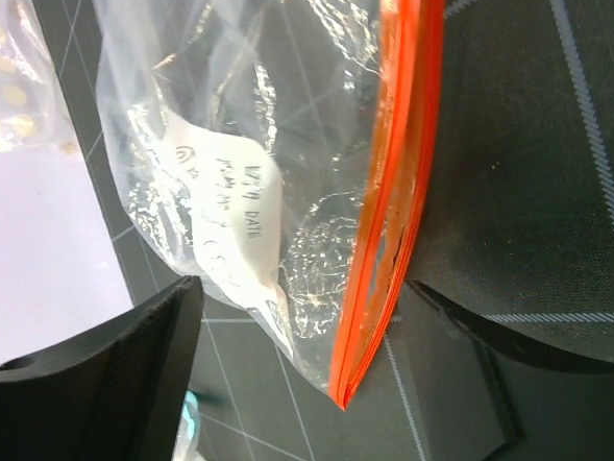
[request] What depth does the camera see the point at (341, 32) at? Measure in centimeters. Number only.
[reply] 14.9
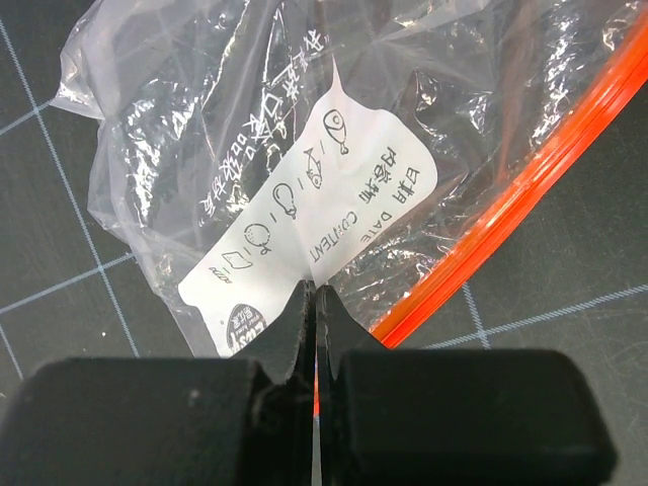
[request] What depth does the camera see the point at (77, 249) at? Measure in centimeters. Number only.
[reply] 25.9
